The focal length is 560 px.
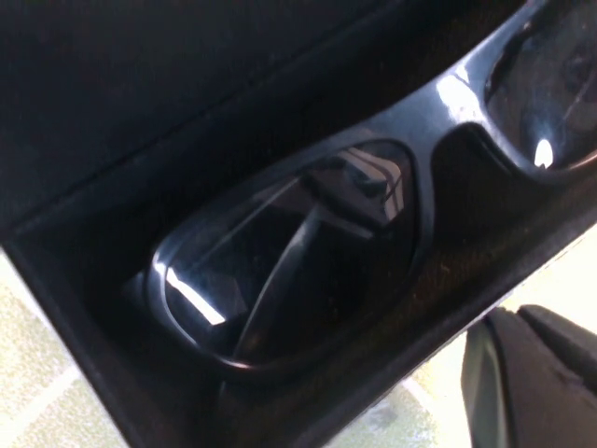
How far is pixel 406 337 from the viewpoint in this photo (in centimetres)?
10.3

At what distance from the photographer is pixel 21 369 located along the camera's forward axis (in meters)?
0.130

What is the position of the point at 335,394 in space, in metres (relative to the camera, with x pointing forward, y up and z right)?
(0.100, -0.029, 0.007)

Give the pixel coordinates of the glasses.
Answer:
(308, 252)

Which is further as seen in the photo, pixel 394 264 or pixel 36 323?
pixel 36 323

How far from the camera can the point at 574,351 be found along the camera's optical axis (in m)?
0.092

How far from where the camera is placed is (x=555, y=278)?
0.478ft

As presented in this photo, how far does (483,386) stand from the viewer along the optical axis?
0.097 meters

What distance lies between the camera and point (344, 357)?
0.334 feet

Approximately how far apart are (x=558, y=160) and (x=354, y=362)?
0.185 ft

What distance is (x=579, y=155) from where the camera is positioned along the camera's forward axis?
4.39 inches

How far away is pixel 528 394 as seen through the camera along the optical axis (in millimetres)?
80

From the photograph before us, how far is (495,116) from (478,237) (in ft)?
0.080

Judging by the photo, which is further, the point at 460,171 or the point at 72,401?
the point at 72,401

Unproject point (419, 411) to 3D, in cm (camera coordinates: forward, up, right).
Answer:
(13.6, -4.3, 3.0)

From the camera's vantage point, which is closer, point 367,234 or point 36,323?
point 367,234

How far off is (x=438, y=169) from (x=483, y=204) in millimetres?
11
